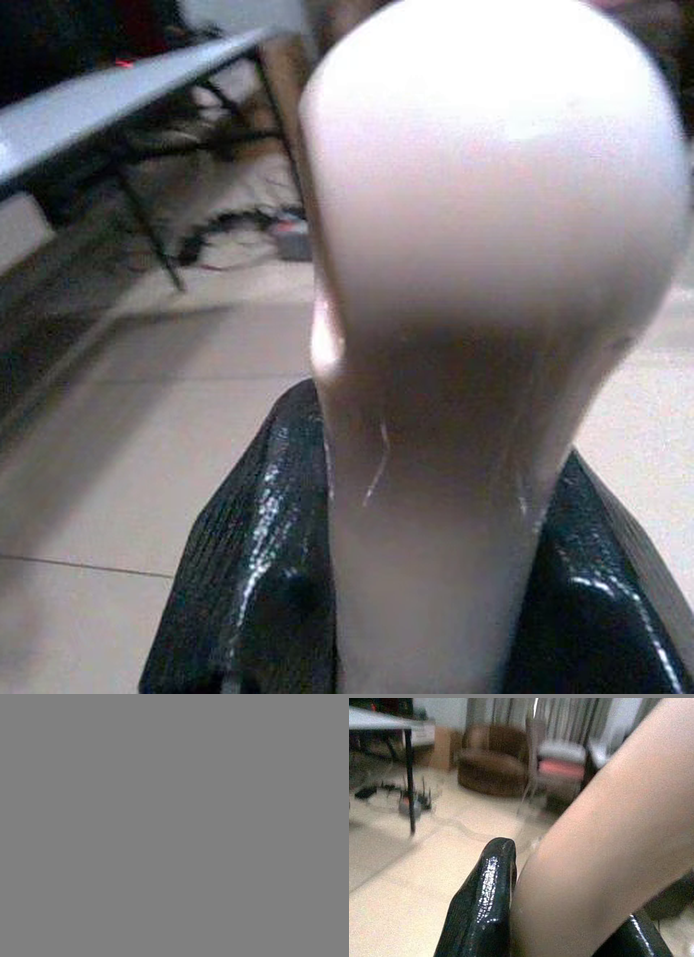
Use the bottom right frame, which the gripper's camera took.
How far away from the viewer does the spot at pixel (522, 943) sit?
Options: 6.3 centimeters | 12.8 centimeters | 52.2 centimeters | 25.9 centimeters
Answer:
6.3 centimeters
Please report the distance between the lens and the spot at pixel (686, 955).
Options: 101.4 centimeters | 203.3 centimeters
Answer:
101.4 centimeters
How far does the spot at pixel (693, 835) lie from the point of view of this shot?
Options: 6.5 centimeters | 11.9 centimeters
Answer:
6.5 centimeters
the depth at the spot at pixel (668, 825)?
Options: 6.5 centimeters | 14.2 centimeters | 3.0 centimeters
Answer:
6.5 centimeters
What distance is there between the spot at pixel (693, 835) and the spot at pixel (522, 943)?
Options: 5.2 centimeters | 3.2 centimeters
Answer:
5.2 centimeters
